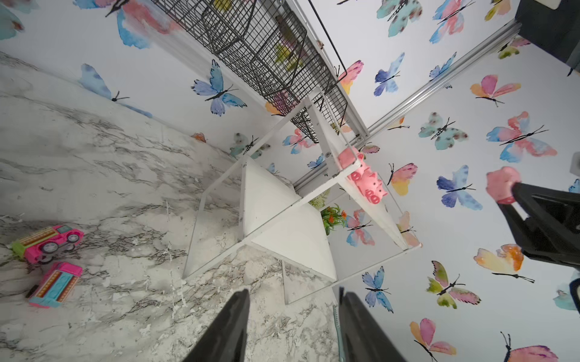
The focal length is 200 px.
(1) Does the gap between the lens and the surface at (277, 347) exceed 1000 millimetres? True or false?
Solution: False.
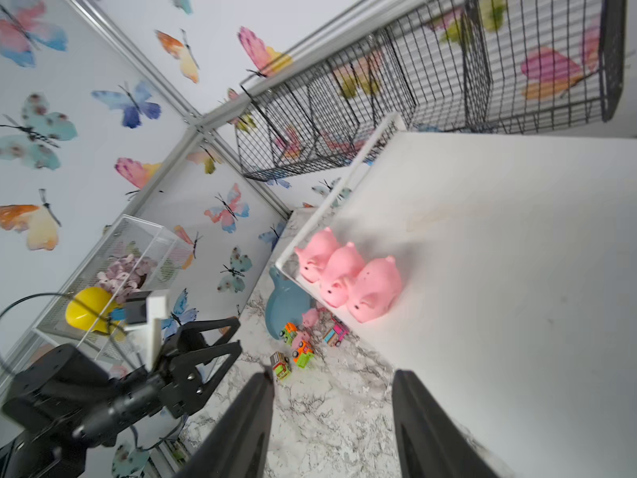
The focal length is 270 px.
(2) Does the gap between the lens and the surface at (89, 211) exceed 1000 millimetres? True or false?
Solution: False.
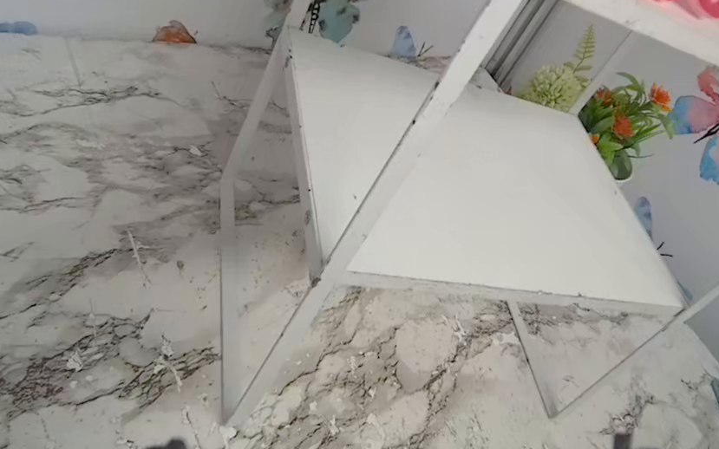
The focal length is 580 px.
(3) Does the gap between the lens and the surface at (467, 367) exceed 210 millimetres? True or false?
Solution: True.
